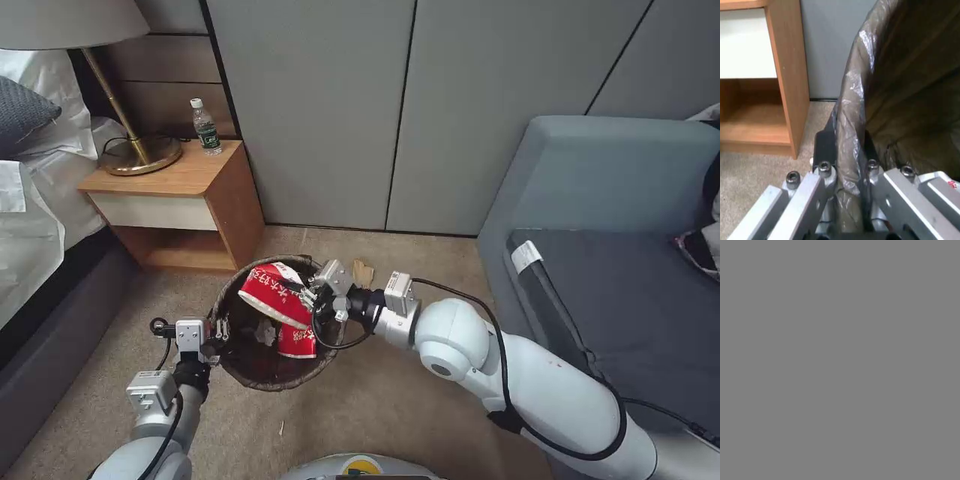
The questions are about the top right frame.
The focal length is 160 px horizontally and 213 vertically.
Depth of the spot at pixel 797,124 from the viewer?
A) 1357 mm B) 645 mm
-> B)
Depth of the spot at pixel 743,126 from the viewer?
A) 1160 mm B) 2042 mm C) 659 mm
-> C)
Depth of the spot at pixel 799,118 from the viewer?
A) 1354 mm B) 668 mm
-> B)
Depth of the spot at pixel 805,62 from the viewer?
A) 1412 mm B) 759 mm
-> B)
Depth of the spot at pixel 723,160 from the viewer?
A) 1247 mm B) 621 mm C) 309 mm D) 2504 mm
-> B)
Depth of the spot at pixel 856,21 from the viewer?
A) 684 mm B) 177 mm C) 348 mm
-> A)
